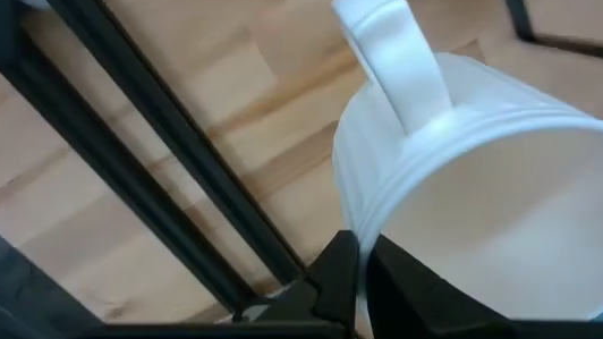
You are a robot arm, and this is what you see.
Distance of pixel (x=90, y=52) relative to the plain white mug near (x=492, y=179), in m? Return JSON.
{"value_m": 0.256}

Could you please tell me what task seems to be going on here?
The gripper seems to be picking up or moving a white mug.

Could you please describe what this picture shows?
A close-up, slightly blurry view shows a white mug with its handle toward the top, held at the rim by a black gripper above a light wooden surface, with dark bars on the left.

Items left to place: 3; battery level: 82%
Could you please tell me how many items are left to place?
There are 3 items left to place.

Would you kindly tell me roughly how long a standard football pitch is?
About 105 metres.

